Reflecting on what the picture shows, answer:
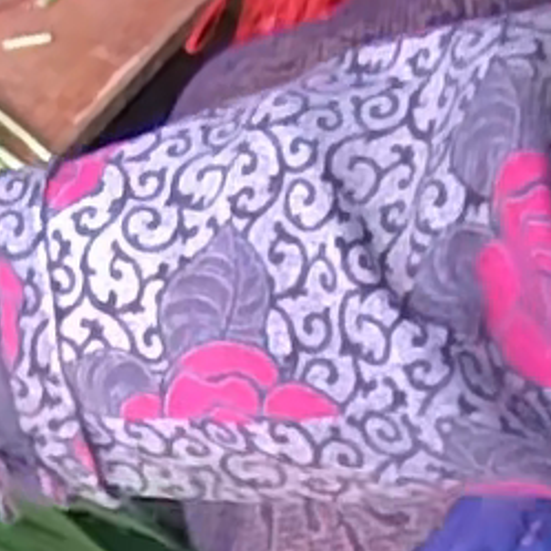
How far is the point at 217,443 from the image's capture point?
0.38 m

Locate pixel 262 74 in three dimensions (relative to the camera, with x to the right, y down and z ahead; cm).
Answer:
(-0.5, -7.1, 46.2)

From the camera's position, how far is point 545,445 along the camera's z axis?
0.36 m

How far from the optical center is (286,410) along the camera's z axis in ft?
1.20

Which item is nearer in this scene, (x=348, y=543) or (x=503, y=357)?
(x=503, y=357)

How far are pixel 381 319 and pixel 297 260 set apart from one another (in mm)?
30

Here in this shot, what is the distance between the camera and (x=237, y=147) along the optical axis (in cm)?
37.6

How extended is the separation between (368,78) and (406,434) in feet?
0.34

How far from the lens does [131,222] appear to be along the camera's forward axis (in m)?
0.37

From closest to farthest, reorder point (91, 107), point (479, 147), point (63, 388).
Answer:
point (479, 147) → point (63, 388) → point (91, 107)

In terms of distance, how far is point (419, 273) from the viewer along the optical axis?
357 millimetres

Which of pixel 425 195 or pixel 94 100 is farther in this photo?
pixel 94 100

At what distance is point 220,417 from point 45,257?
0.07 meters

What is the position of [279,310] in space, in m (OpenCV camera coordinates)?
(0.001, 0.010, 0.362)

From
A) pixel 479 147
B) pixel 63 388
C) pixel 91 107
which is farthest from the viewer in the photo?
pixel 91 107

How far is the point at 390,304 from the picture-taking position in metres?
0.35

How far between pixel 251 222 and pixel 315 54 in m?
0.12

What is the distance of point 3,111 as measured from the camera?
2.257 ft

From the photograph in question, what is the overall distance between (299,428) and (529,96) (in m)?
0.11

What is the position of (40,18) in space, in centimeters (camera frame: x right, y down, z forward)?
(-13.2, -14.5, 72.7)

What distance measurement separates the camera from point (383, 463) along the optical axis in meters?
0.37
